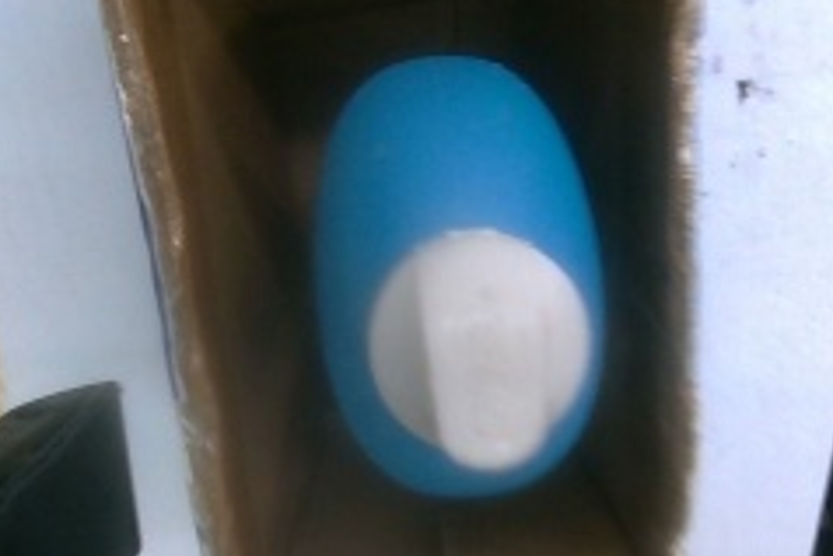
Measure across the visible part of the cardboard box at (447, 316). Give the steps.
Actual size ≈ 9.7 cm
Opposite edges: (166, 316), (687, 316)
Size in pixels = 687 − 166 = 521 px
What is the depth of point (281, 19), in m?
0.267
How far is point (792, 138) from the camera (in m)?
0.283
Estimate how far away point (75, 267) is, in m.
0.306
